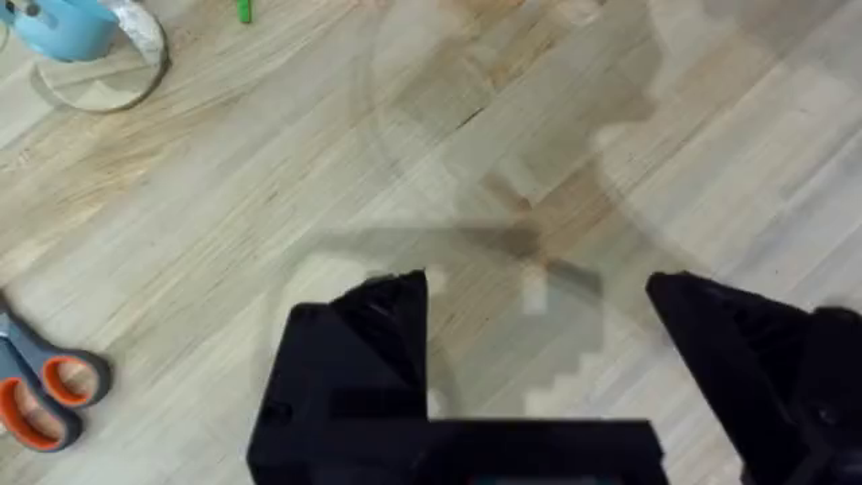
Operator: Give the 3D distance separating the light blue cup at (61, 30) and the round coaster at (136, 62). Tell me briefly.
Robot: It's about 103 mm.
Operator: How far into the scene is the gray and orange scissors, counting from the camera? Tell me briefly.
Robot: 374 mm.
